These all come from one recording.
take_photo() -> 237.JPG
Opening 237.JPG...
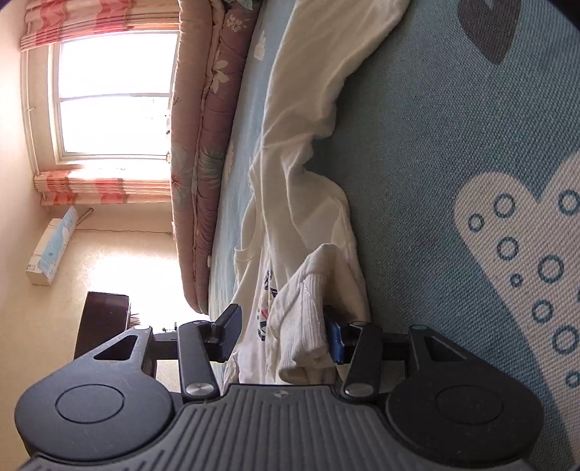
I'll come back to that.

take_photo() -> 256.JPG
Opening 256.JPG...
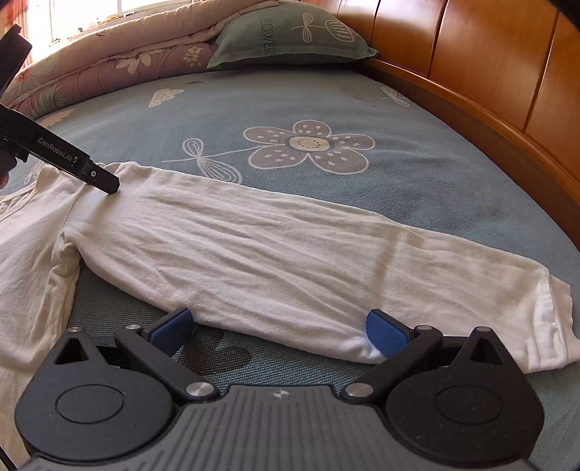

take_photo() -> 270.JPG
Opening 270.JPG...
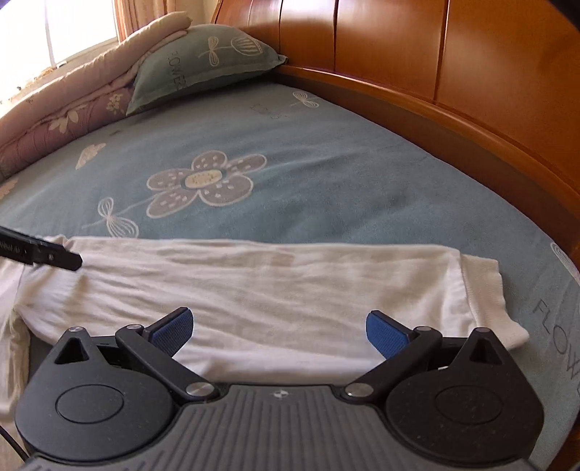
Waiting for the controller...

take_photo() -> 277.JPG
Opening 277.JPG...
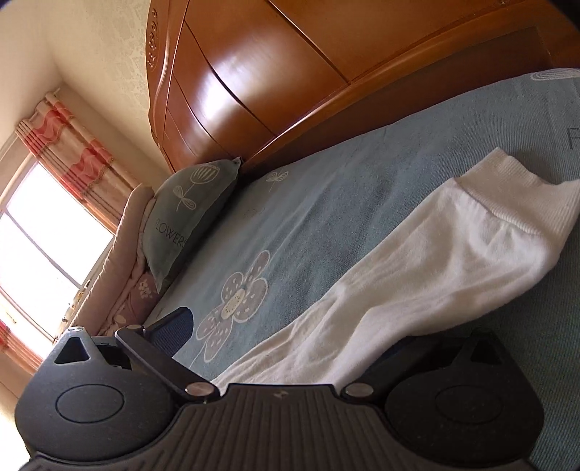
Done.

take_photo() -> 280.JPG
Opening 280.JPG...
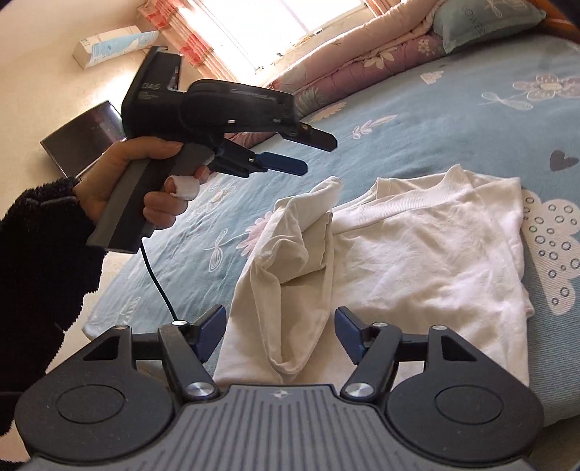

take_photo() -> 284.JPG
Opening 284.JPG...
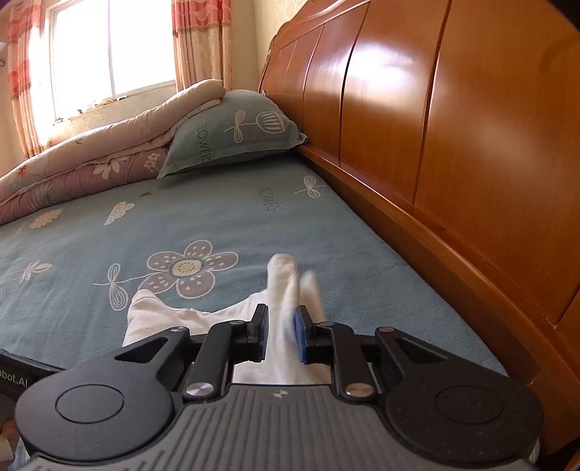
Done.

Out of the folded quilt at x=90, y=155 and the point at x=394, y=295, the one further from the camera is the folded quilt at x=90, y=155.
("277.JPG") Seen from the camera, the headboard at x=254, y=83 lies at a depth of 1.5 ft.
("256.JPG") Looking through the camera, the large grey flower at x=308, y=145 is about 1.0 ft away.
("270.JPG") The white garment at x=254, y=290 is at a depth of 0.6 ft.
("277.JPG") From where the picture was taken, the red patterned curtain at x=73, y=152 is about 5.9 ft away.
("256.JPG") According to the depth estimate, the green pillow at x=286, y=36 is 1.7 ft from the camera.
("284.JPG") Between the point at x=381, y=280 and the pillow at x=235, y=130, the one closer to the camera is the point at x=381, y=280.
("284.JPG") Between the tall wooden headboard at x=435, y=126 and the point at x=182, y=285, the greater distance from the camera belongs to the point at x=182, y=285.
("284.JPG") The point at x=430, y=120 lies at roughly 0.9 ft from the camera.
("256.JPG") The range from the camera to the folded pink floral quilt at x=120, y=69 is 1.8 ft.
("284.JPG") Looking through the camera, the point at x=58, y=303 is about 1.1 ft away.
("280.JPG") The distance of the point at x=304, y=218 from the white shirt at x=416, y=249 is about 0.3 ft.
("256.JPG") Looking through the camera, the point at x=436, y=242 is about 0.6 ft away.
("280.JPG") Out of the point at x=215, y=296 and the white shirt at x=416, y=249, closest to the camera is the white shirt at x=416, y=249.
